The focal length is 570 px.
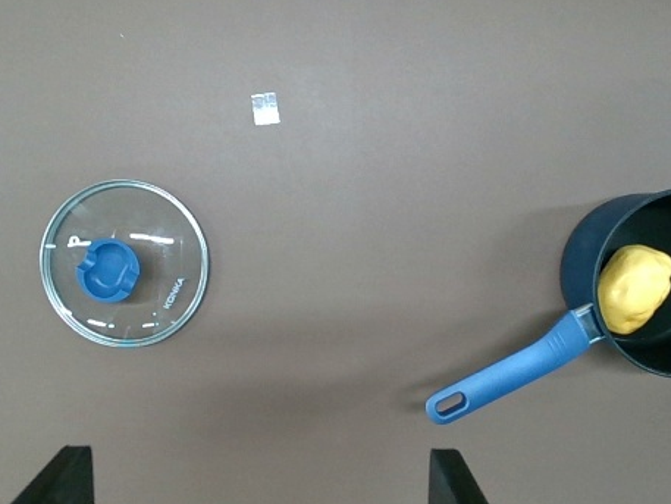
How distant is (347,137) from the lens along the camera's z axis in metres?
0.571

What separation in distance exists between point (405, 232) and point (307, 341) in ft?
0.493

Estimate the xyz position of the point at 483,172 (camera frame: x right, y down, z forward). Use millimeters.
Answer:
(148, -80, 581)

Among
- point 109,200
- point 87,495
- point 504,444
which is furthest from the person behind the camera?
point 504,444

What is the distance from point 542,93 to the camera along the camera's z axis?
1.891ft

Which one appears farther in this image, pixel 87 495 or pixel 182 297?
pixel 182 297

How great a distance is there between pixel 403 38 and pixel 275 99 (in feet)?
0.458

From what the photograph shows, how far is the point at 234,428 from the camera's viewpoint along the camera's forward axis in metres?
0.594

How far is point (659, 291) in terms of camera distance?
56.4 cm

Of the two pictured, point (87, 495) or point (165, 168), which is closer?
point (87, 495)

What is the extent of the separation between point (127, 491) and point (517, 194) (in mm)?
513

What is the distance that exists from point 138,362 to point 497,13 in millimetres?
505

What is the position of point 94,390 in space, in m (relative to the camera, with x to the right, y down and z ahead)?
(-0.253, 0.145, 0.583)

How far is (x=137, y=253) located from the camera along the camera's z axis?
22.48 inches

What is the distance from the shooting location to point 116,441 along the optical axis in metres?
0.589

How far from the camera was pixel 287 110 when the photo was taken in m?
0.565

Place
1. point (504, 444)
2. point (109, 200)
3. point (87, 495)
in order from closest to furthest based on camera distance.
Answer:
point (87, 495)
point (109, 200)
point (504, 444)

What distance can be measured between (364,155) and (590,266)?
0.765 ft

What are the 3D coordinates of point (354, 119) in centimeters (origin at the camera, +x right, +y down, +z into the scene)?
(1.8, -13.2, 56.9)

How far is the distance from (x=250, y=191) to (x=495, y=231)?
252 millimetres

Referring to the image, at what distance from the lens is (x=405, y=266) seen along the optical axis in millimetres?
587

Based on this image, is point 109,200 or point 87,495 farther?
point 109,200

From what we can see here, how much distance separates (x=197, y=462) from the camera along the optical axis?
59.5 cm
